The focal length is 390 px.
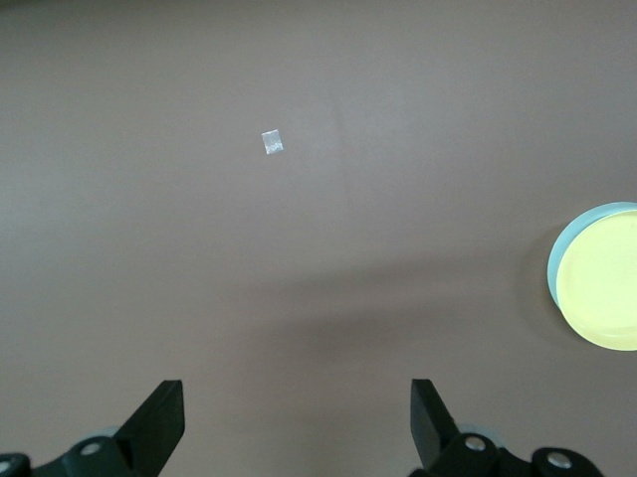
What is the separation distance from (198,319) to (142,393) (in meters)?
0.158

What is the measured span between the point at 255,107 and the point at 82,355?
1.529 feet

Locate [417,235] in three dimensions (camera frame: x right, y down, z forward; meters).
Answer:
(0.132, -0.011, 0.530)

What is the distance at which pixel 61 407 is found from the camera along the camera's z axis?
2.024ft

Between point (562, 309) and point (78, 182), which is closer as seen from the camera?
point (562, 309)

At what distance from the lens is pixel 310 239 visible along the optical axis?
0.544m

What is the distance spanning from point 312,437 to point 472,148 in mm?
482

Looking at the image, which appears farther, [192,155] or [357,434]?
[357,434]

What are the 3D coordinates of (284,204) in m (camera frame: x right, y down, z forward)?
(-0.052, -0.054, 0.539)

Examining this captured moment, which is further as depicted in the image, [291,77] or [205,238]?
[205,238]

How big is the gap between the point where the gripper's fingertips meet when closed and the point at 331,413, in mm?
459

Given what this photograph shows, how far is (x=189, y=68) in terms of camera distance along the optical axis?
52.2 cm

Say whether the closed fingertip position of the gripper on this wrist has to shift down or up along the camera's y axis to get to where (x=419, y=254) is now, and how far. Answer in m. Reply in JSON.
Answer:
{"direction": "up", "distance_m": 0.045}

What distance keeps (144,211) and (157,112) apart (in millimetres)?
140

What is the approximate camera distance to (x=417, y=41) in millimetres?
493

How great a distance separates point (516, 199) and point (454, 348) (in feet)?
0.734

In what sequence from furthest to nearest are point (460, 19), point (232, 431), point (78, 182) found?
point (232, 431), point (78, 182), point (460, 19)

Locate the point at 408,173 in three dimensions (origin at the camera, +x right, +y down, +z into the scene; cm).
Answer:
(11.7, -9.3, 51.9)

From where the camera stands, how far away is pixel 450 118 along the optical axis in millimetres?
504

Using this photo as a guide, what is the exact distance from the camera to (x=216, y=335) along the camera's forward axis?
1.890 ft

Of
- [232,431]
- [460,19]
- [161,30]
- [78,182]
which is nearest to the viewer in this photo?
[460,19]

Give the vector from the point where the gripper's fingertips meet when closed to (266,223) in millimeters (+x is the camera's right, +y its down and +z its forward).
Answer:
(-68, -90, 381)

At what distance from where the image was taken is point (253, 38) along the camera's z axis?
0.509 metres

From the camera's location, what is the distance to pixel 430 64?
496 millimetres

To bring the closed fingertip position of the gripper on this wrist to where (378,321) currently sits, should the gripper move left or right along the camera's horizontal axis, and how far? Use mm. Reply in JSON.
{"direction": "right", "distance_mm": 92}

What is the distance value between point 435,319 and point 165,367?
0.412 metres

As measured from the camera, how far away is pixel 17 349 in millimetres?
608
